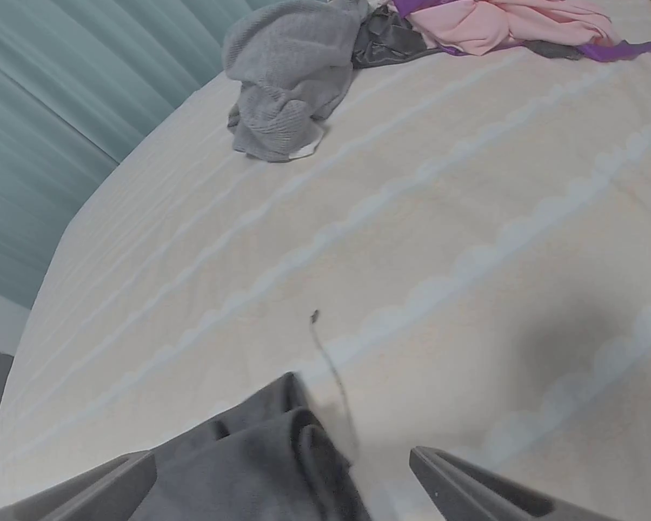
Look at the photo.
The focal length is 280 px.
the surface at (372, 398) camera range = 12.4 cm.
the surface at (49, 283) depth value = 66.1 cm.
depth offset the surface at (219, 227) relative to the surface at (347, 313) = 11.0 cm.
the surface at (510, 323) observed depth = 11.8 cm.
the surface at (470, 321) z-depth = 12.6 cm.
